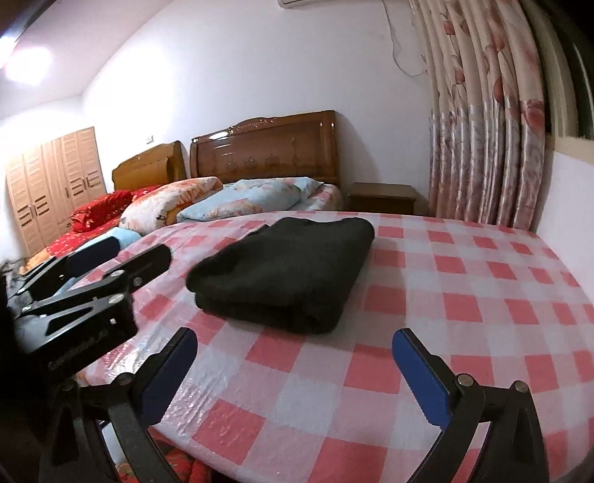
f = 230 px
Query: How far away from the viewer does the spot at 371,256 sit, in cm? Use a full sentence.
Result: The camera is separated from the spot at 371,256 by 37.4 cm.
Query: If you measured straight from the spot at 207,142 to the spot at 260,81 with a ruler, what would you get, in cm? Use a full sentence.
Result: Measured point to point, the spot at 207,142 and the spot at 260,81 are 72.8 cm apart.
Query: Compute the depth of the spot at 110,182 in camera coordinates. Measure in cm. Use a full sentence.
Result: In camera coordinates, the spot at 110,182 has a depth of 277.3 cm.
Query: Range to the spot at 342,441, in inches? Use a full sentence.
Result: The depth of the spot at 342,441 is 5.1 in.
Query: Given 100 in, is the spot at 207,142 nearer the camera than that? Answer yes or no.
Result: Yes
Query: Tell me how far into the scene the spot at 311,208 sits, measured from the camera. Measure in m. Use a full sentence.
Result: From the viewpoint of this photo, the spot at 311,208 is 1.261 m away.
